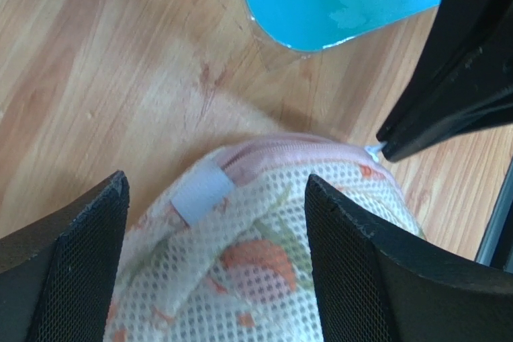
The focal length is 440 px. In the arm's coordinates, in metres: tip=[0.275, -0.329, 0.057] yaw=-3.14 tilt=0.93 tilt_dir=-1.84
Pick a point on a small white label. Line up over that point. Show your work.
Small white label: pixel (207, 185)
Where the gripper would land: (197, 181)
Gap right in the picture ≈ 0.003 m
Gap up in the picture ≈ -0.001 m
Picture right, in the arm's axes = (cos(yaw), sin(yaw)) = (cos(-3.14), sin(-3.14)) = (-1.000, -0.002)
Picture up, in the arm's axes = (-sin(yaw), cos(yaw)) = (0.002, -1.000)
Move = gap right × picture right + gap up × picture up = 0.003 × (-1.000, -0.002) + (-0.001) × (0.002, -1.000) = (-0.003, 0.001) m
New position = tip + move = (0.275, -0.329) + (-0.003, 0.001) = (0.272, -0.328) m
Distance to move = √((-0.003)² + 0.001²) = 0.003 m
Lined up before the move (within 0.02 m)? 0.003 < 0.02, so yes
